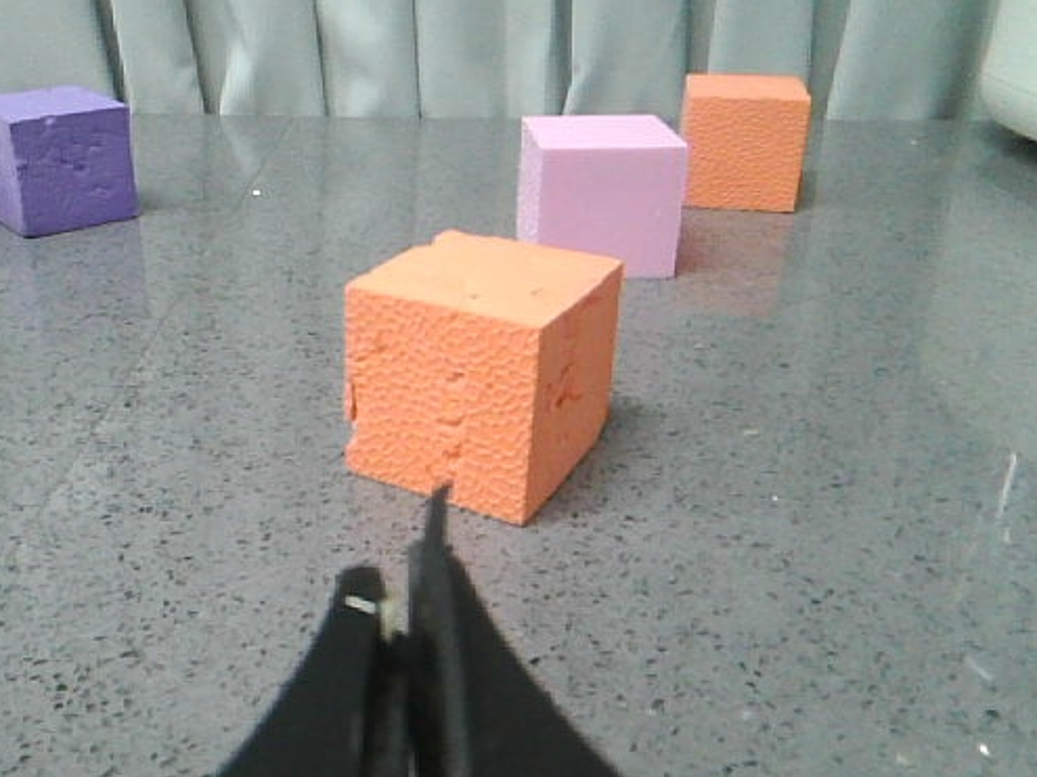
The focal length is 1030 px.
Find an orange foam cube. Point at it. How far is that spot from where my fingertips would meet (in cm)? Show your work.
Where the fingertips would meet: pixel (411, 642), depth ≈ 11.7 cm
Orange foam cube: pixel (478, 336), depth ≈ 26.8 cm
Forward = object depth - fingertip depth = 26.8 - 11.7 = 15.1 cm
Right of the fingertips ≈ 2.1 cm
Down from the fingertips ≈ -3.8 cm
Straight-line distance = √(forward² + right² + down²) = √(15.1² + 2.1² + (-3.8)²) = 15.7 cm
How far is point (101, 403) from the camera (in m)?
0.35
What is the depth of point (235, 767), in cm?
7.6
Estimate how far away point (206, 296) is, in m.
0.44
